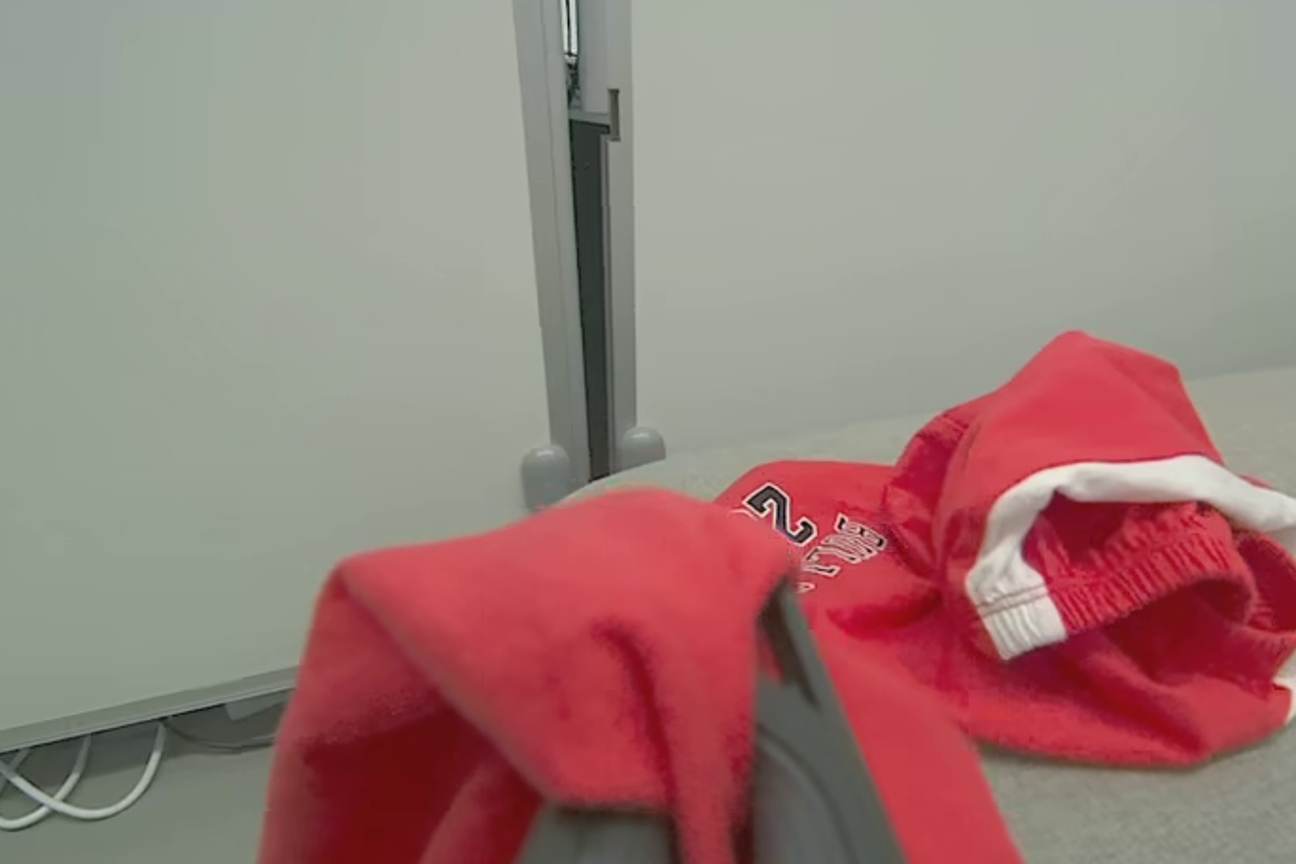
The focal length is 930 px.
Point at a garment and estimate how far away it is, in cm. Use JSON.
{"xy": [1058, 564], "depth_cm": 27.0}
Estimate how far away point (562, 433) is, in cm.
73.3
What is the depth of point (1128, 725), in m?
0.271
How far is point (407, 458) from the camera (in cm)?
69.2
